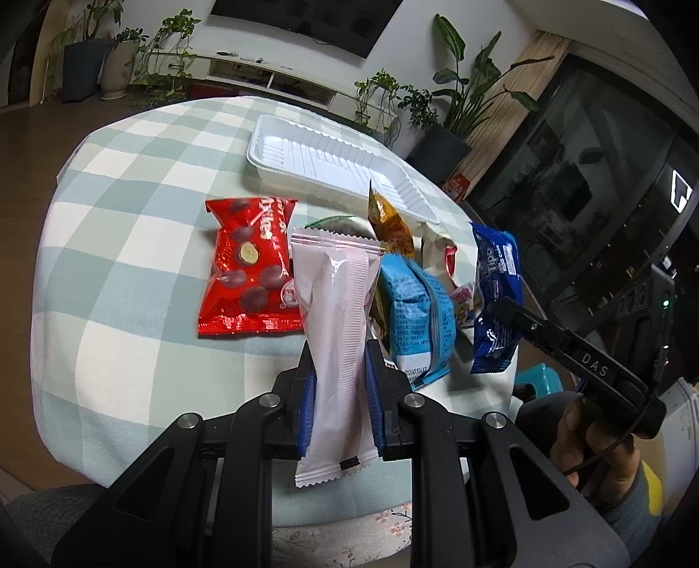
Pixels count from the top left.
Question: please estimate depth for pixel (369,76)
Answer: 1794 millimetres

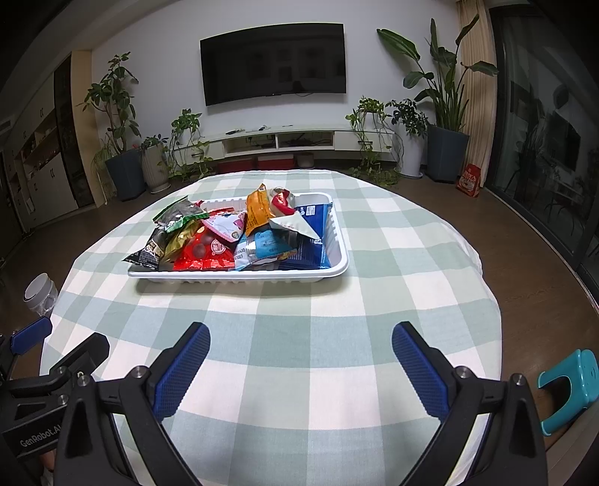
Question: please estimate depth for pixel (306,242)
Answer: 259 millimetres

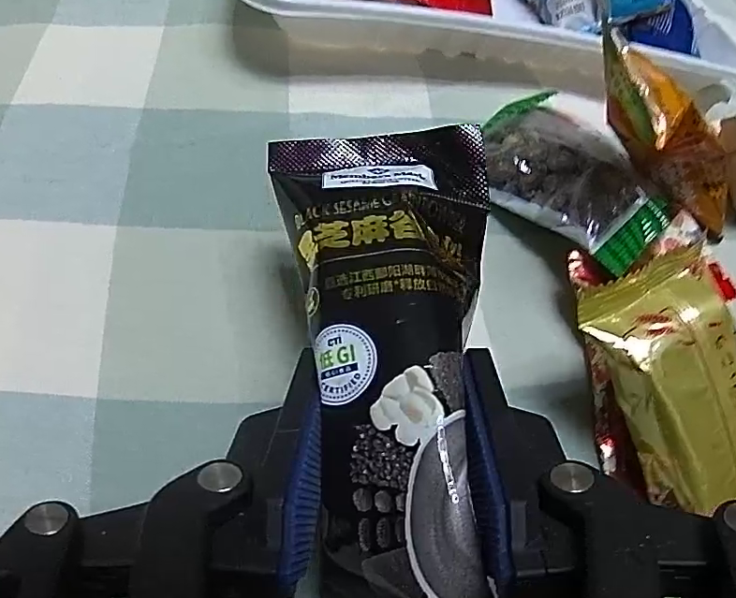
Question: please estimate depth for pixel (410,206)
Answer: 129 millimetres

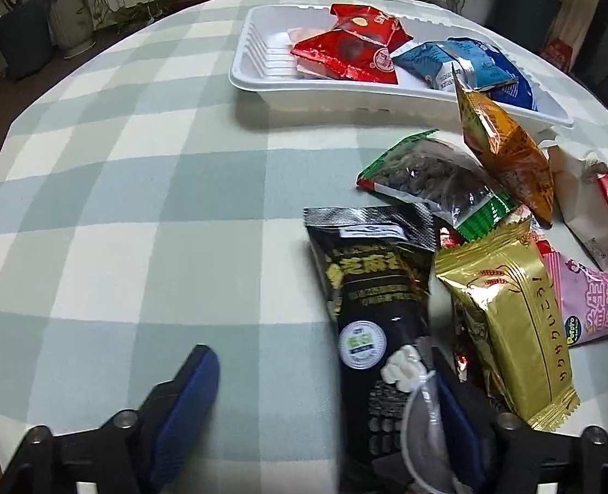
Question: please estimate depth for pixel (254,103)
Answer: 219 millimetres

